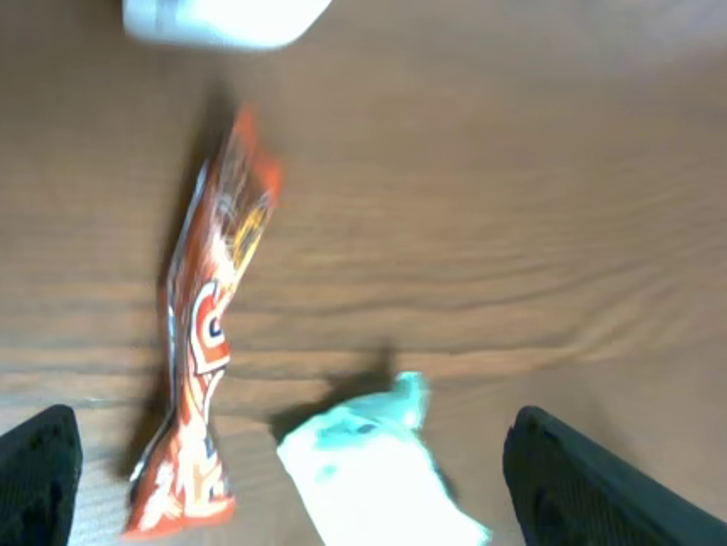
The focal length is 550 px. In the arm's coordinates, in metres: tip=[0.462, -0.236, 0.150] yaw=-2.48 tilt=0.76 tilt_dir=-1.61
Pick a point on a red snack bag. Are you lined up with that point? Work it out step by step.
Red snack bag: at (180, 497)
Going straight down, the gripper lands at: (93, 355)
Error right in the picture ≈ 0.031 m
Error up in the picture ≈ -0.055 m
Picture right, in the arm's axes = (cos(yaw), sin(yaw)) = (cos(-2.48), sin(-2.48)) = (-0.789, -0.614)
Picture up, in the arm's axes = (-sin(yaw), cos(yaw)) = (0.614, -0.789)
Move = error right × picture right + error up × picture up = 0.031 × (-0.789, -0.614) + (-0.055) × (0.614, -0.789) = (-0.058, 0.024) m
New position = tip + move = (0.462, -0.236) + (-0.058, 0.024) = (0.404, -0.212) m
Distance to move = √((-0.058)² + 0.024²) = 0.063 m
Lined up (within 0.02 m)? 0.063 ≥ 0.02, so no
